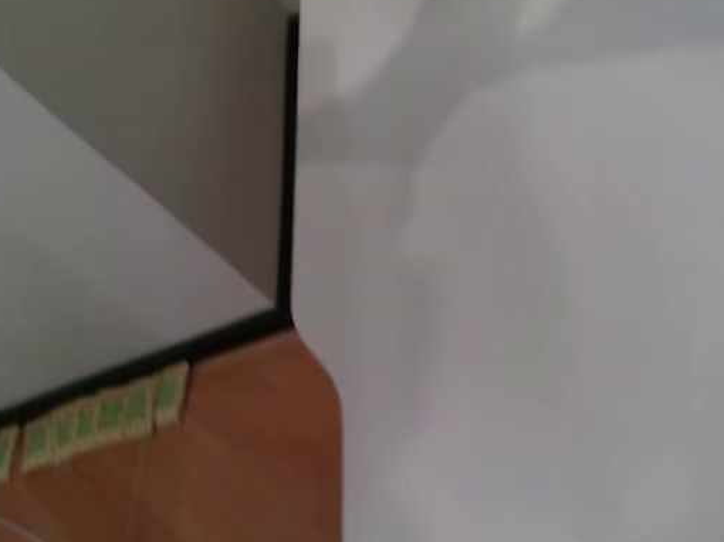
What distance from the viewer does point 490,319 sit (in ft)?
0.925

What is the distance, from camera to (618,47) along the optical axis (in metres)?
0.319

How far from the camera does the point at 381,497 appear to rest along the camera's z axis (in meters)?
0.266

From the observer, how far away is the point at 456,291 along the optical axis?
29.7cm

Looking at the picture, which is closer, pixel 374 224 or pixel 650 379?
pixel 650 379

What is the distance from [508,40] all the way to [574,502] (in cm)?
19.8

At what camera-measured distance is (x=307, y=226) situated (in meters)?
0.358

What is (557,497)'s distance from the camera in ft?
0.771

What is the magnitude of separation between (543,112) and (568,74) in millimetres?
19

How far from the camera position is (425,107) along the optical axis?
359mm

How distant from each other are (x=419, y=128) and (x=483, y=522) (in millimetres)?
172

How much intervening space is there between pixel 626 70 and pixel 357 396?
0.152m

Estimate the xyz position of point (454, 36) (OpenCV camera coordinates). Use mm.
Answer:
(40, -101, 374)

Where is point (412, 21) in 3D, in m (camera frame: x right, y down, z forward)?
(0.023, -0.114, 0.397)

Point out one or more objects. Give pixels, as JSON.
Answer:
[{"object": "brown floor", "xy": [206, 524]}]

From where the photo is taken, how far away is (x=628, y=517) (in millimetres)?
222

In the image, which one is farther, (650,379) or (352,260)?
(352,260)
